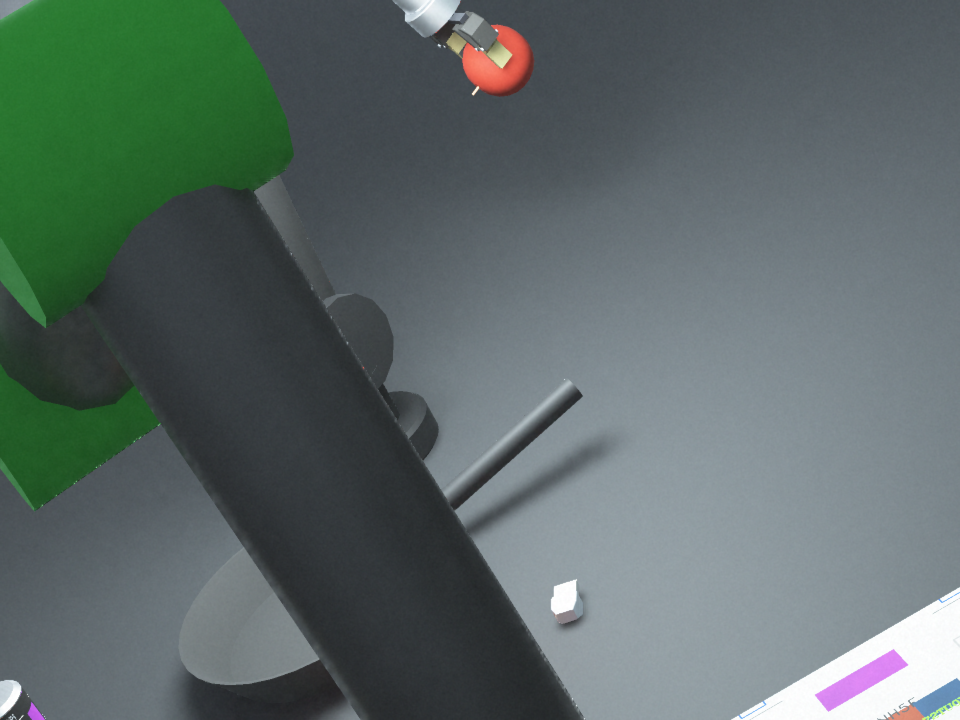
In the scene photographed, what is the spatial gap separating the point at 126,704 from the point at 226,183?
985mm

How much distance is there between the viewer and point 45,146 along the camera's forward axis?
0.550 meters

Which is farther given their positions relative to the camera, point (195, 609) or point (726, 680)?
point (195, 609)

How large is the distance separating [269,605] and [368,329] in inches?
10.61

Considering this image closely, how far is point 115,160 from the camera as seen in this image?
559 millimetres

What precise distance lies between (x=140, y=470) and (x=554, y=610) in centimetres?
73.4

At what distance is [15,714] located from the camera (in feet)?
4.255

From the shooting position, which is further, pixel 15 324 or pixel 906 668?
pixel 906 668

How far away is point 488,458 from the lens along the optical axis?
1447mm

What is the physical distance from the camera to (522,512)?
1458 mm

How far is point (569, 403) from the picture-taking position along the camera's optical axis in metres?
1.455

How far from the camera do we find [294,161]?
2.578 meters

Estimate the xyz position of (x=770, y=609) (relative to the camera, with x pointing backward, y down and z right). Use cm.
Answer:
(-120.5, 17.8, 20.7)

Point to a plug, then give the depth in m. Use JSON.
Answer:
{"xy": [567, 602], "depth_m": 1.293}

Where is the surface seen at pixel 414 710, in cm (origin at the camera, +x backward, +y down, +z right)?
(-63.5, 13.2, -2.5)

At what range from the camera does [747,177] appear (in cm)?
182.1

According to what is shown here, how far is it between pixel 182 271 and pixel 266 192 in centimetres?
93.8

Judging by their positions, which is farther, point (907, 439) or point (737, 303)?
point (737, 303)
